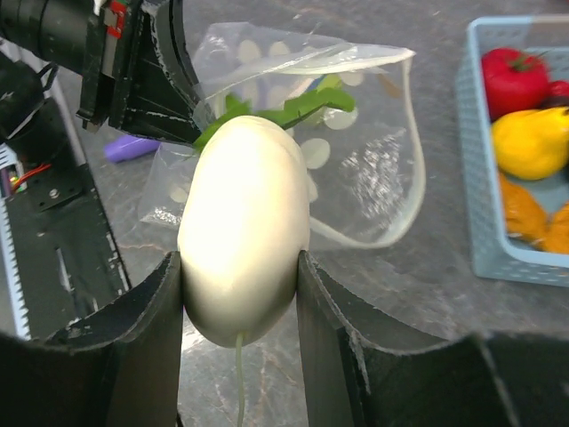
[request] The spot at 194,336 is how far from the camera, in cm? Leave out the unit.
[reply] 38.2
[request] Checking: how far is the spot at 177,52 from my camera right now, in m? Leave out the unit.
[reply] 0.249
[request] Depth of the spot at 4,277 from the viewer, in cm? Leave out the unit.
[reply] 41.9
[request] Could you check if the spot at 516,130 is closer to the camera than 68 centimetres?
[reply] Yep.
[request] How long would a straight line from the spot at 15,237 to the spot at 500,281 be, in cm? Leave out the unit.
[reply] 54.4
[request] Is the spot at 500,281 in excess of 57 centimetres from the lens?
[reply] Nope.
